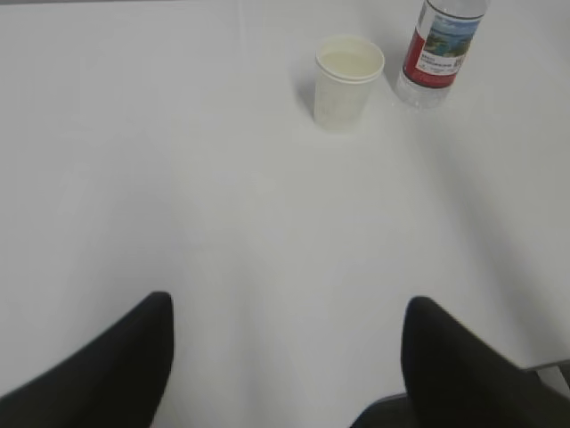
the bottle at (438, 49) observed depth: 46.7 centimetres
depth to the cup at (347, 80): 43.2 centimetres
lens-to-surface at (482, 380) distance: 8.1 centimetres
